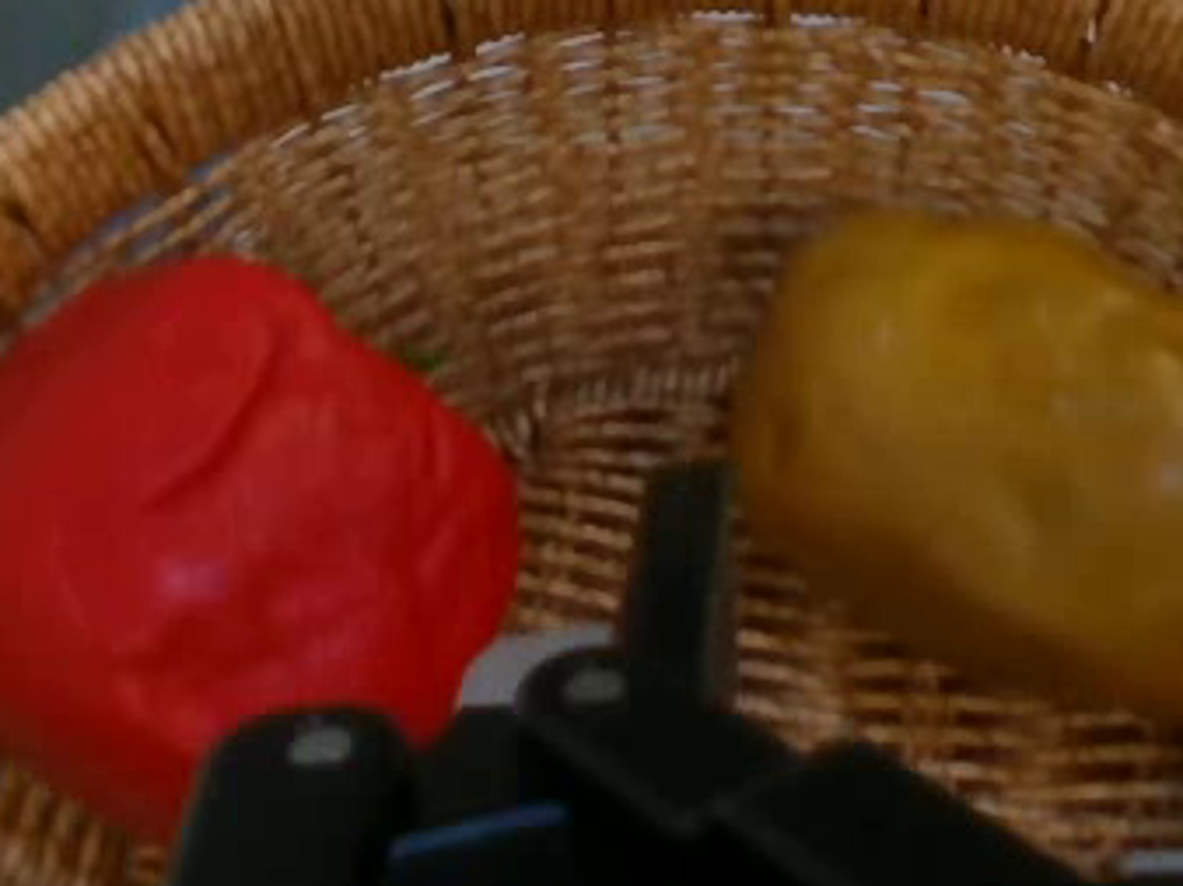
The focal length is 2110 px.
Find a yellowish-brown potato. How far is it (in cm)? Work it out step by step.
Location: (1065, 457)
Endpoints: (970, 675), (1163, 289)
Size in pixels = sqrt((1163 - 970)^2 + (675 - 289)^2) = 432 px
Actual size: about 5.9 cm
Distance from the camera = focal length * actual size / size in pixels = 2110 * 5.9 / 432 = 28.8 cm
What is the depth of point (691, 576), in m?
0.15
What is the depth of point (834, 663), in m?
0.31
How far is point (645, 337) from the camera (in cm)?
34.4
